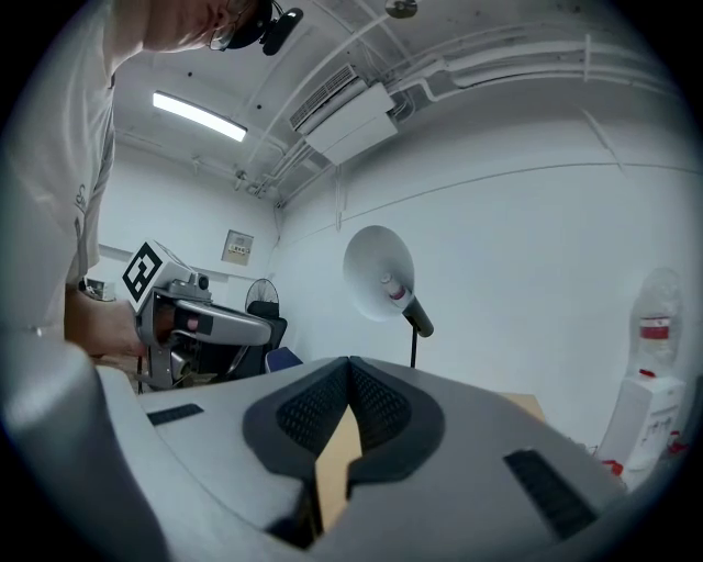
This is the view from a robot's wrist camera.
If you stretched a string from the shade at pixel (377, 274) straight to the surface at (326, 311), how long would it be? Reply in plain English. Around 1.47 meters, point to point.
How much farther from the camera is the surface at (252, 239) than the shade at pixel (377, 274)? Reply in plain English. Looks like 2.39 meters.
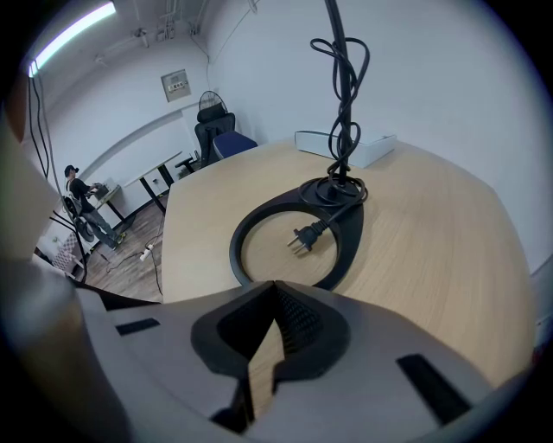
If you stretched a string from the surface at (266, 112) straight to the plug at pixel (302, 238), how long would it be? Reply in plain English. Around 1.57 meters, point to point.
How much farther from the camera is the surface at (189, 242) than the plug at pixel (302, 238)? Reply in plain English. Looks like 0.05 meters.
